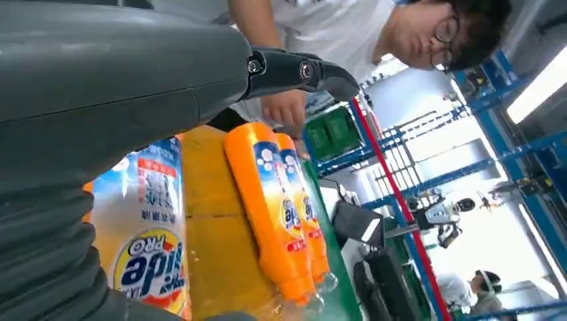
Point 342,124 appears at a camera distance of 251 cm.
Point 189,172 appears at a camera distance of 37 cm.
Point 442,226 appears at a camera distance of 326 cm.
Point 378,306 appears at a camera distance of 75 cm.
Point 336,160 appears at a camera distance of 261 cm.
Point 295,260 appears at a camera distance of 39 cm.
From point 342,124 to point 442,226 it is 183 cm.
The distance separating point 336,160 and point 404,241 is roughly 87 cm.
